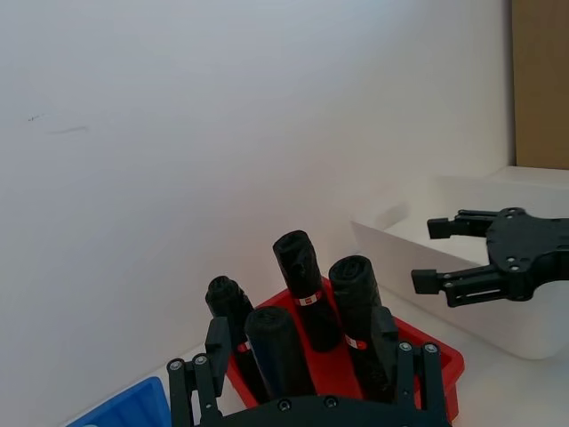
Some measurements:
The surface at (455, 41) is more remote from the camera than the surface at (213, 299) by 12.6 inches.
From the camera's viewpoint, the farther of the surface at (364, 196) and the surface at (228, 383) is the surface at (364, 196).
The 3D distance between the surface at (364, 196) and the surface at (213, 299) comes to 14.8 inches.
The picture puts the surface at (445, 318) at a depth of 17.0 inches.
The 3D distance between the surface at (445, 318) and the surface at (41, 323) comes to 19.5 inches.
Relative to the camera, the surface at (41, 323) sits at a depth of 16.6 inches.
